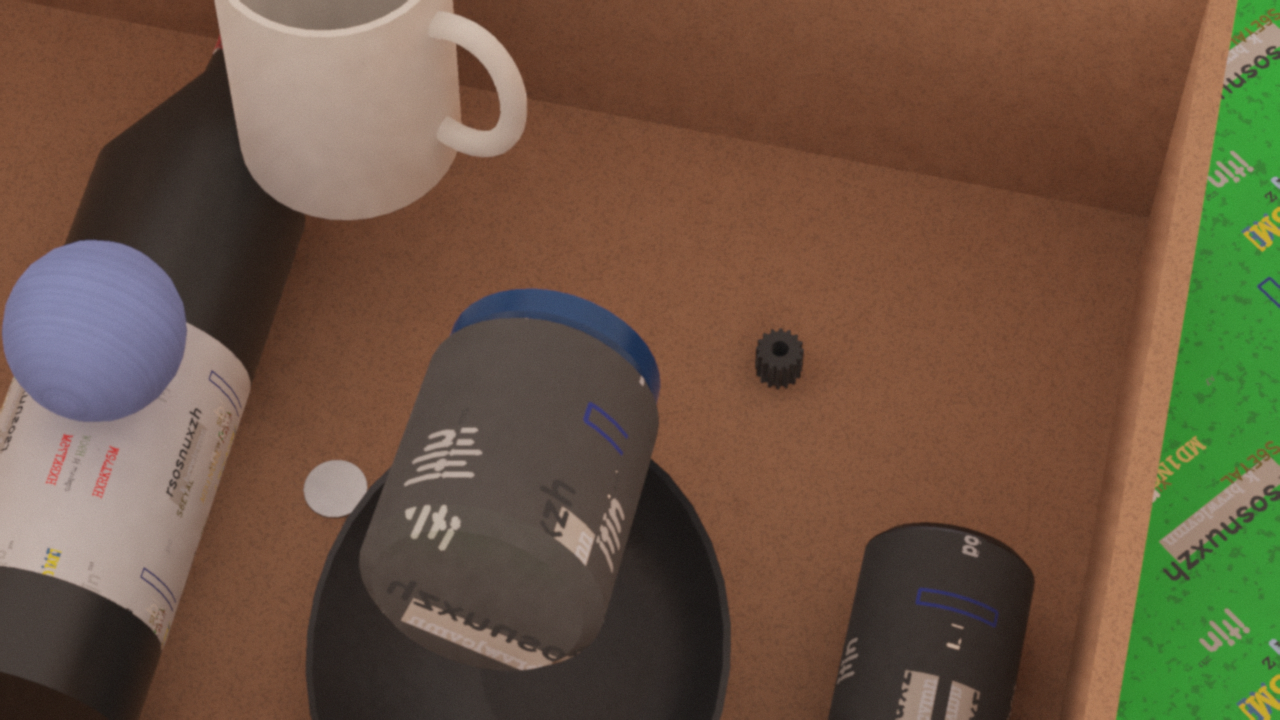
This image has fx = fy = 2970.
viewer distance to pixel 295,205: 1.155 m.
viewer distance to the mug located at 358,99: 1.093 m.
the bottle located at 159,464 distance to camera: 1.113 m.
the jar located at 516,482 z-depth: 0.973 m.
